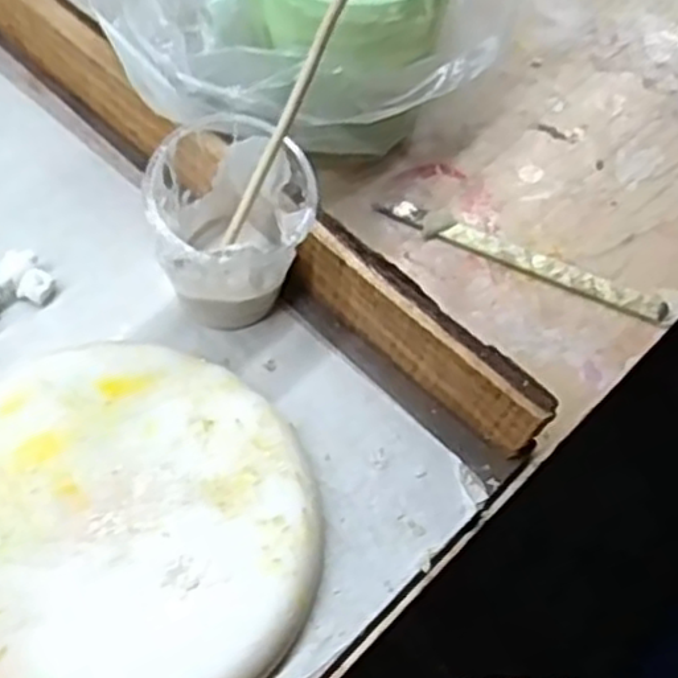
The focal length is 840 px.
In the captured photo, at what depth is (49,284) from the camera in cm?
38.3

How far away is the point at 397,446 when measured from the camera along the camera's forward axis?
370 millimetres

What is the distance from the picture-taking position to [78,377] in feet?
1.15

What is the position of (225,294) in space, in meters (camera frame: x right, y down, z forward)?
(-0.050, -0.019, 0.367)

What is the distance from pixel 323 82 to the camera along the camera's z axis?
0.38m

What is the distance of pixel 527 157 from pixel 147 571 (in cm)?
29.1

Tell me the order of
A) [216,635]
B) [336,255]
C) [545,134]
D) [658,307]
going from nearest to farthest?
[216,635] → [336,255] → [658,307] → [545,134]

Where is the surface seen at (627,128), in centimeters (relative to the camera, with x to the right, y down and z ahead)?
(14.8, -10.7, 48.2)

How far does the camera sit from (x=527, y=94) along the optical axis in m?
0.49

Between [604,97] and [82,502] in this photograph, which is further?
[604,97]

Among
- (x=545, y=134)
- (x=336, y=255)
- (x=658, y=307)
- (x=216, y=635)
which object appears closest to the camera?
(x=216, y=635)

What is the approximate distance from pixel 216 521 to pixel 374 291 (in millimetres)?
117

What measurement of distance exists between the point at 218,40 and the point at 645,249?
0.23m

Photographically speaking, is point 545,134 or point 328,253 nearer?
point 328,253

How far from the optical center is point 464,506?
360 millimetres

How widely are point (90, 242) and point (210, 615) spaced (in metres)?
0.20

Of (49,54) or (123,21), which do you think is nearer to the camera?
(123,21)

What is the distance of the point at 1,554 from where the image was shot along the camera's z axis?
0.31 m

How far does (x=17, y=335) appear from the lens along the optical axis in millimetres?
378

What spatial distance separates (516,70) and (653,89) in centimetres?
7.3

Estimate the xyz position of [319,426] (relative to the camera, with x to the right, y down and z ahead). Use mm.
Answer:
(-9, 39, 371)

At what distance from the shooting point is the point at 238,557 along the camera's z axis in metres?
0.32

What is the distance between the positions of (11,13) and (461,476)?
32.3 centimetres
